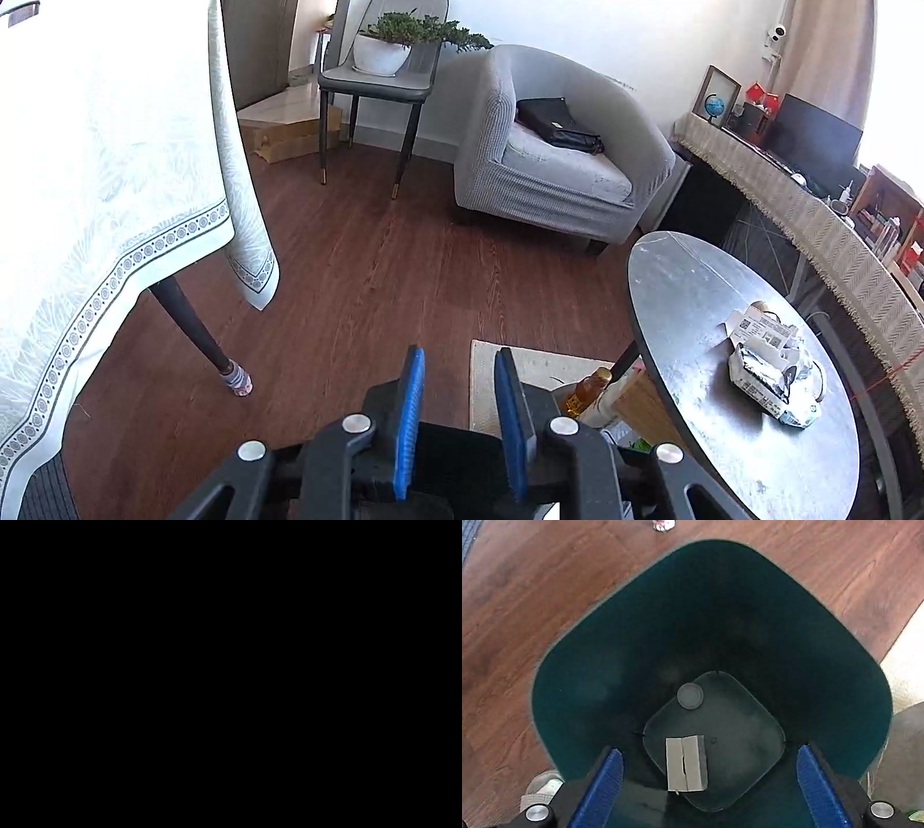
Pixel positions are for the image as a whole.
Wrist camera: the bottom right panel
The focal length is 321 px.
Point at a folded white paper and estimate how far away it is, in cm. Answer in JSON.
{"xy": [686, 763], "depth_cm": 42.3}
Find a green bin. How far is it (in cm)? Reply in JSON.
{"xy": [710, 583], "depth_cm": 29.9}
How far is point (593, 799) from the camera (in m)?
0.085
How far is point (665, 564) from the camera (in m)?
0.251
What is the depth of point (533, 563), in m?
0.609
